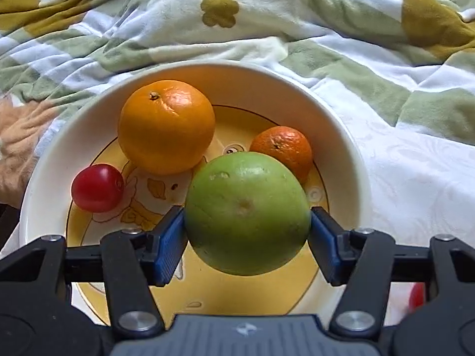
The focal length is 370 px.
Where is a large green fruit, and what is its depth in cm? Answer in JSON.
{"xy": [246, 213], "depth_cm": 11.4}
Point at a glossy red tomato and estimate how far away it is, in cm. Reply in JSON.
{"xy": [98, 189], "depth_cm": 20.1}
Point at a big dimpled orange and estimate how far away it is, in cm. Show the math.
Location: (167, 127)
Edge pixels: (142, 169), (188, 84)
Span in the image = sqrt((188 - 142)**2 + (169 - 84)**2) = 97 px
Physical span ~ 5.6 cm
Distance from the camera = focal length * physical span / span in the image = 370 * 5.6 / 97 = 21.4 cm
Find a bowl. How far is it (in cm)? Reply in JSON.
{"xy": [350, 164], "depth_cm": 18.5}
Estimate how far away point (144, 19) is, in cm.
59.9
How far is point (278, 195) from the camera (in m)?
0.118
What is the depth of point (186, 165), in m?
0.209
